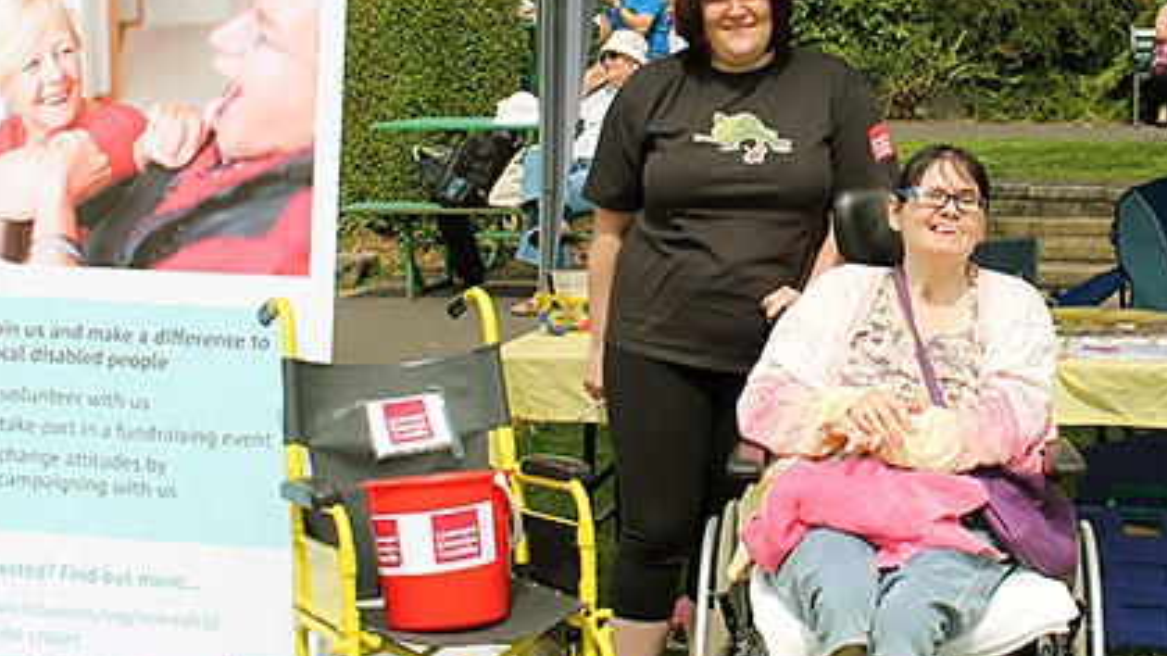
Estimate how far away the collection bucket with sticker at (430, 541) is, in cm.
349.8
